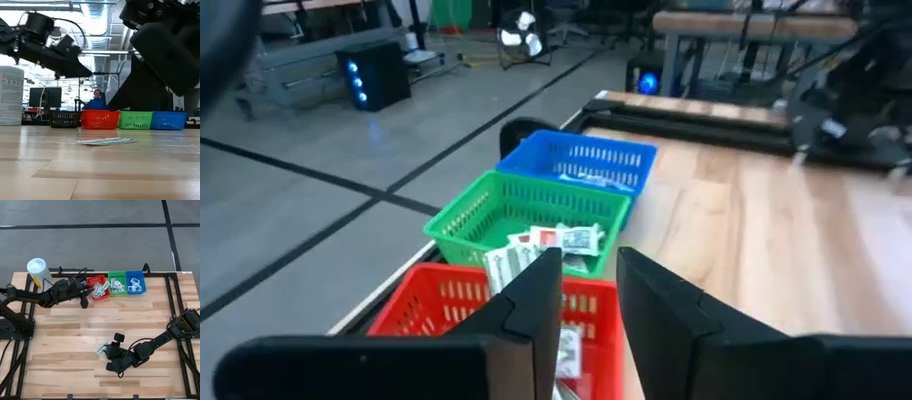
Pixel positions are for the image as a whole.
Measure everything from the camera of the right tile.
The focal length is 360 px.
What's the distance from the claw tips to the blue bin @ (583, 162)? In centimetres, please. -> approx. 35.1 cm
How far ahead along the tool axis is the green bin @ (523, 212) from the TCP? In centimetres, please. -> approx. 26.0 cm
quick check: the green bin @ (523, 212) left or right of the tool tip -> left
